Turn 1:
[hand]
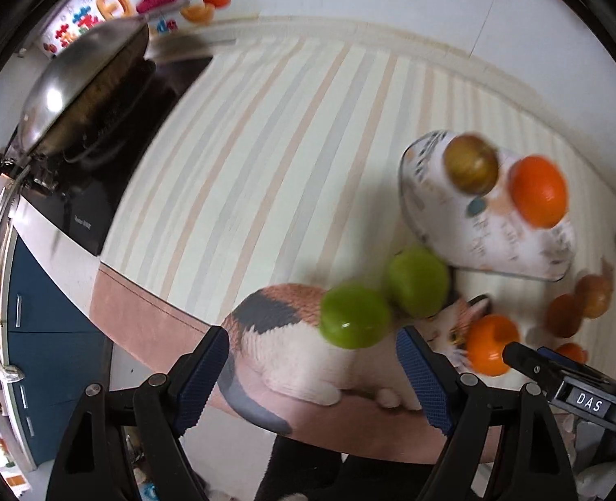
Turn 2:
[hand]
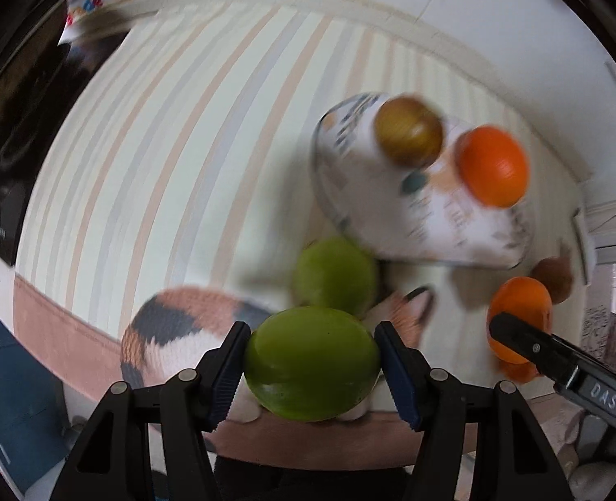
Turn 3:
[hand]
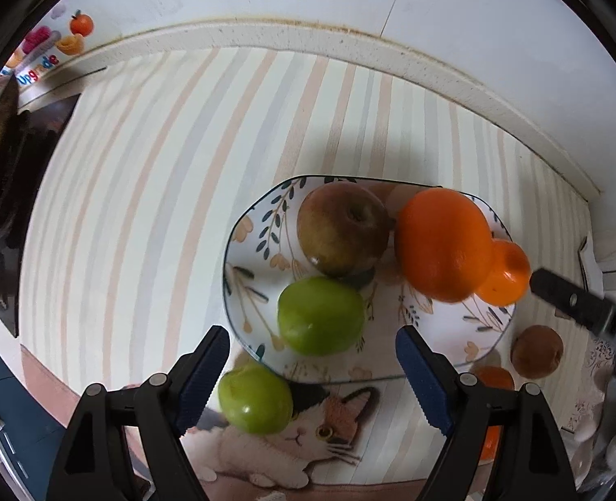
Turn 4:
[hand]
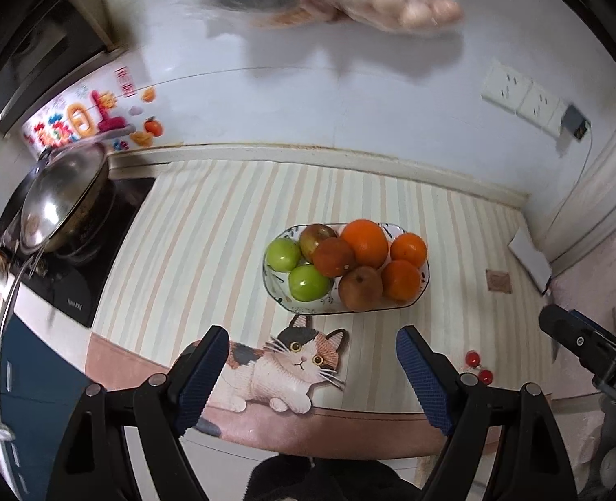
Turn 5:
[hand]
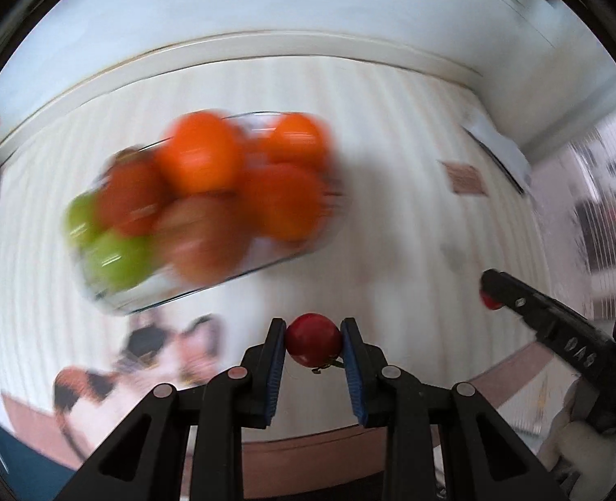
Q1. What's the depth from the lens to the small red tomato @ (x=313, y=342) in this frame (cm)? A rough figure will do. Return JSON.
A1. {"estimate_cm": 11}

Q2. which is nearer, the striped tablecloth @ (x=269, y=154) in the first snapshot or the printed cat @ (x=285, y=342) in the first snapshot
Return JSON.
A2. {"estimate": "printed cat"}

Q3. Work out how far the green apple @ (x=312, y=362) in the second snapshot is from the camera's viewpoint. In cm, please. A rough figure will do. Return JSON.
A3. {"estimate_cm": 9}

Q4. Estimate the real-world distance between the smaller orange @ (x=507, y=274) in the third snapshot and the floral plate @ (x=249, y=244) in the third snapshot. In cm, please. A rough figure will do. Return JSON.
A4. {"estimate_cm": 21}

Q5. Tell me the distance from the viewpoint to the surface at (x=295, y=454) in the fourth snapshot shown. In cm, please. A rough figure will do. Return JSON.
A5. {"estimate_cm": 28}

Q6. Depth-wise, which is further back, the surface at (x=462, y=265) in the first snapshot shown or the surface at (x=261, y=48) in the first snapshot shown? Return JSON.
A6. {"estimate": "surface at (x=261, y=48) in the first snapshot shown"}

